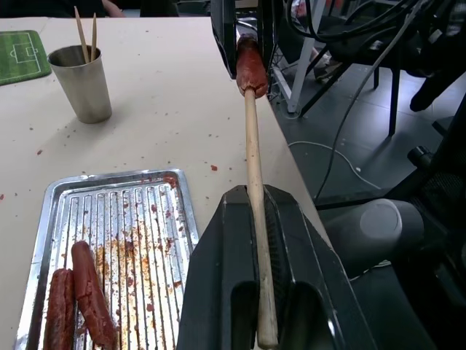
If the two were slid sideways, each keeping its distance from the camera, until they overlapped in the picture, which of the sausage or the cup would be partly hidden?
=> the cup
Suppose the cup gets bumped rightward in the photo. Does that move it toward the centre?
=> yes
